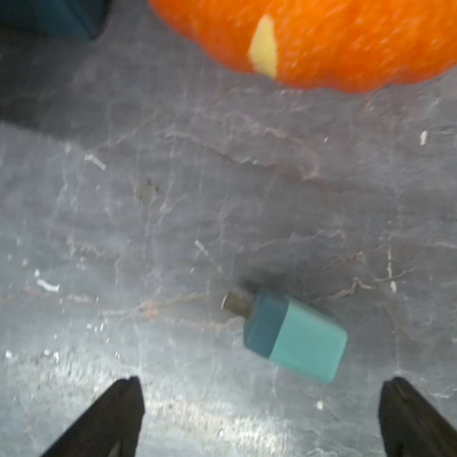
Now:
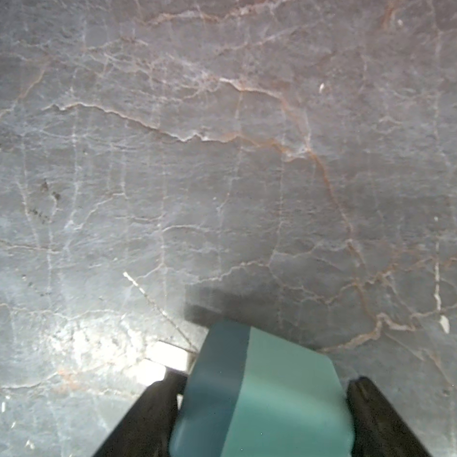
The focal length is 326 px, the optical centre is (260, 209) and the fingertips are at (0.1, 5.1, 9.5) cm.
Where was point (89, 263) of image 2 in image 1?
[173, 233]
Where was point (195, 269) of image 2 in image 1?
[242, 242]
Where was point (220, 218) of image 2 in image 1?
[260, 211]
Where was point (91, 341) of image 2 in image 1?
[169, 284]
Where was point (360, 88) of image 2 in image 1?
[347, 142]
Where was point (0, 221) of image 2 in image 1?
[116, 201]
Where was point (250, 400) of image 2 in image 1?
[292, 315]
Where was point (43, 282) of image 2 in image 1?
[141, 243]
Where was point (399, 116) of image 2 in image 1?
[369, 160]
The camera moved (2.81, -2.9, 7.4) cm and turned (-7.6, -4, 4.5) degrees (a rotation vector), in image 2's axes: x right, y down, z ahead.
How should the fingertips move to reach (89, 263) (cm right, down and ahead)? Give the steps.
Same point in image 1: (173, 233)
Lens distortion: small
Without the rotation = (173, 233) rotated by (7.6, 4, -4.5) degrees = (198, 195)
Parallax in x = 198 − 89 = 109 px
Pixels from centre = 198 − 260 = -62 px
Depth = (focal length × move right − pixels from centre × move ahead) / parallax = (326 × 2.81 − (-62) × 7.4) / 109 = (916.06 − (-458.8)) / 109 = 1374.86 / 109 = 12.6 cm
Right of the camera = (x − centre x) × depth / focal length = (89 − 260) × 12.6 / 326 = -6.6 cm
Down from the camera = (y − centre y) × depth / focal length = (263 − 209) × 12.6 / 326 = 2.1 cm
From the fingertips = (right, down, depth) − fingertips = (-6.6, 2.1, 12.6) − (0.1, 5.1, 9.5) = (-6.7, -3.0, 3.1) cm
Between the fingers? no
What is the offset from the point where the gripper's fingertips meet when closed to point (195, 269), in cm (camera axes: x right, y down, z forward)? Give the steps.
Same point in image 1: (242, 242)
Lens distortion: small
Without the rotation = (242, 242) rotated by (7.6, 4, -4.5) degrees = (266, 199)
Parallax in x = 266 − 195 = 71 px
Pixels from centre = 266 − 260 = 6 px
Depth = (focal length × move right − pixels from centre × move ahead) / parallax = (326 × 2.81 − 6 × 7.4) / 71 = (916.06 − 44.4) / 71 = 871.66 / 71 = 12.3 cm
Right of the camera ≈ -2.5 cm
Down from the camera ≈ 2.1 cm
From the fingertips = (right, down, depth) − fingertips = (-2.5, 2.1, 12.3) − (0.1, 5.1, 9.5) = (-2.6, -3.0, 2.8) cm
Between the fingers? no
